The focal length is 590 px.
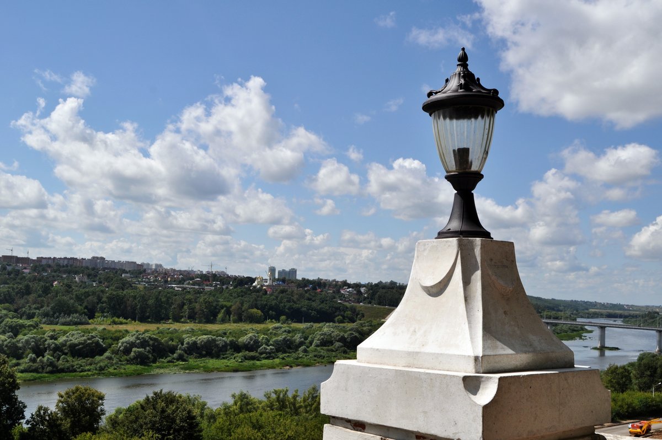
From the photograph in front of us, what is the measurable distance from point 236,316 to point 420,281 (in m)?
75.1

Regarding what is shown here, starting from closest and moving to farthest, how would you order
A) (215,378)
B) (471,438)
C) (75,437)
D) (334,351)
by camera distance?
(471,438) < (75,437) < (215,378) < (334,351)

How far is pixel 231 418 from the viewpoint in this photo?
2309 centimetres

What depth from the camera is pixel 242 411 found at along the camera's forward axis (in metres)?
26.5

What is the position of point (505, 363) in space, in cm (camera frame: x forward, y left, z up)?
(194, -57, -47)

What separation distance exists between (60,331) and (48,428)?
3276 centimetres

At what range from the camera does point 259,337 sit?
57.7 metres

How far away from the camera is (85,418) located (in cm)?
2333

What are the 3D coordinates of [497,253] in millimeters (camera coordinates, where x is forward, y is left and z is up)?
(2154, -606, -124)

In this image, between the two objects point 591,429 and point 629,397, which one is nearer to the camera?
point 591,429

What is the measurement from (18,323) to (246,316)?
2860cm

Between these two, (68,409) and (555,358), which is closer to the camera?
(555,358)

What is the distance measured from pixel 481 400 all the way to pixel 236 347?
5522 centimetres

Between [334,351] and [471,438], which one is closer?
[471,438]

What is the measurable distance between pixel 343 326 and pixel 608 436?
220 feet

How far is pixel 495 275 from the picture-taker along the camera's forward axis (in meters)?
2.11

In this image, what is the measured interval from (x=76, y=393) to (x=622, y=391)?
3169 cm

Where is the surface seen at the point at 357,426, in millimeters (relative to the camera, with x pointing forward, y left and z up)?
(2115, -94, -739)

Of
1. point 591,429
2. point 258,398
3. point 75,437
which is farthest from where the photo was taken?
point 258,398

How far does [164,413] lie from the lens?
21047mm

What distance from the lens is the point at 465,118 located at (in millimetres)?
2311

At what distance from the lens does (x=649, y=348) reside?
252 feet

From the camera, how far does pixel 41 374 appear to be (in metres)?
41.7
